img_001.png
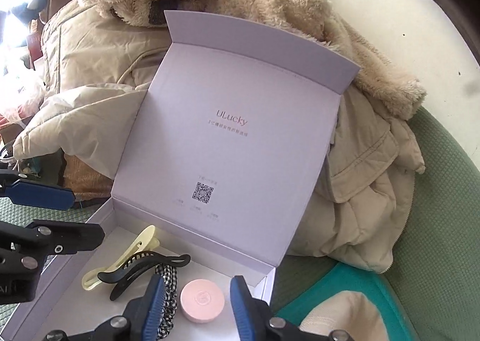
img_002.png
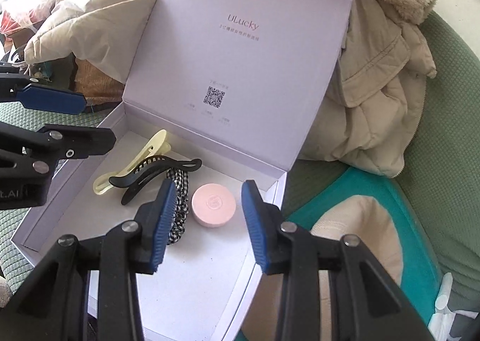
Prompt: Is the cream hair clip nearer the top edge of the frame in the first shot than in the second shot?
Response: no

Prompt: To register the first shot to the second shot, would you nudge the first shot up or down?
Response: up

